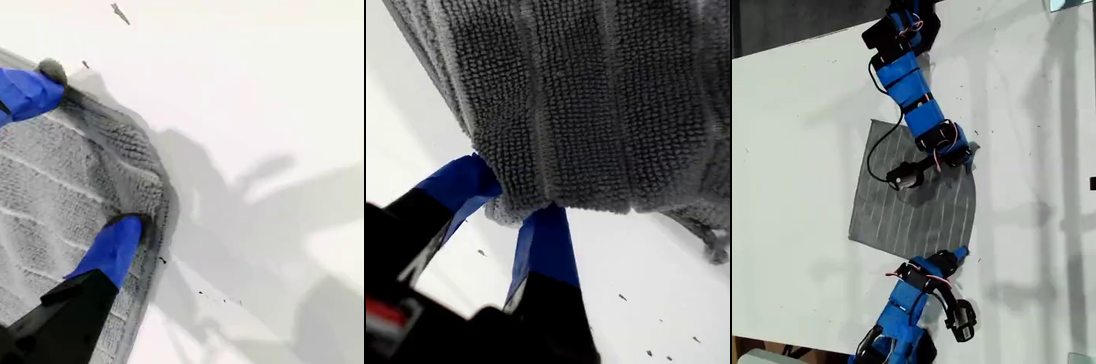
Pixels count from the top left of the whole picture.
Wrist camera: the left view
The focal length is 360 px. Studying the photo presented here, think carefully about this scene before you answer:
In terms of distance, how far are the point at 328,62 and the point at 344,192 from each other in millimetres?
38

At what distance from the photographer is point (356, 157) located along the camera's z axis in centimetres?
10.5

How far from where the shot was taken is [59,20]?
0.418 feet

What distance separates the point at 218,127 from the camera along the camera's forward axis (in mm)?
119

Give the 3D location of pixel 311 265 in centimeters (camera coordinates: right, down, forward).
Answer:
(4.4, 2.8, 12.4)

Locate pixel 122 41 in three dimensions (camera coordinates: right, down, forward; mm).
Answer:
(-20, -47, 121)

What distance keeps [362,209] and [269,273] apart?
0.132 feet

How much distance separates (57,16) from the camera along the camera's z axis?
0.127 m

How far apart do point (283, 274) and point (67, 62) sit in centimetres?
11.0

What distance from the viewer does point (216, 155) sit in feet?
0.403

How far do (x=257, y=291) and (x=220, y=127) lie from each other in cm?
6.4

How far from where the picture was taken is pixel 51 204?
6.11 inches

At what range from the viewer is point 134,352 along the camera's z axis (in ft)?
0.589

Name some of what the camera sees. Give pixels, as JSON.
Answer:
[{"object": "towel", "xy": [29, 193]}]

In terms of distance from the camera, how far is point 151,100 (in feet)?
0.409
